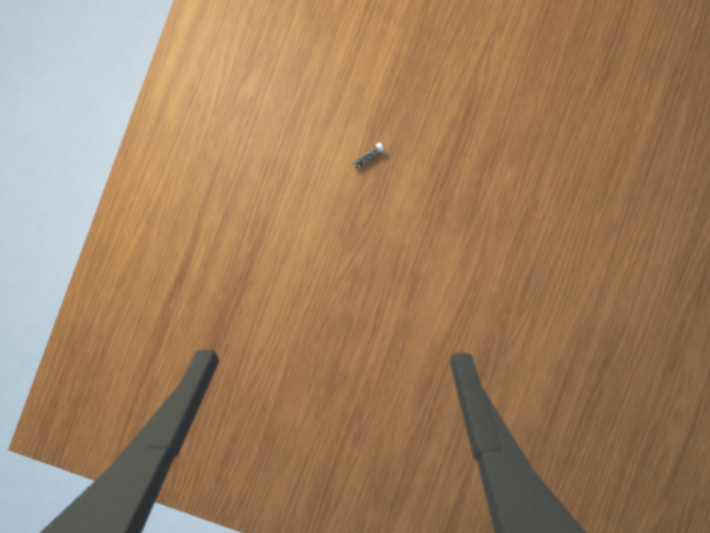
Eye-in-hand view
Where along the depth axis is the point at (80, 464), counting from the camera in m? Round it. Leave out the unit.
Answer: 0.34
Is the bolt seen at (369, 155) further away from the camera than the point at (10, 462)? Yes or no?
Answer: no
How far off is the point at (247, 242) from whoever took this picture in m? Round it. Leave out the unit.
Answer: 0.33
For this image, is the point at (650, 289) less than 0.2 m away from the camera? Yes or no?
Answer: no
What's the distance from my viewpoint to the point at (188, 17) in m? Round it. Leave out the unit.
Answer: 0.33
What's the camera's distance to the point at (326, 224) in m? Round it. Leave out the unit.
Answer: 0.33
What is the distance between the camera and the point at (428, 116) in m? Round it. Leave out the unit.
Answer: 0.33
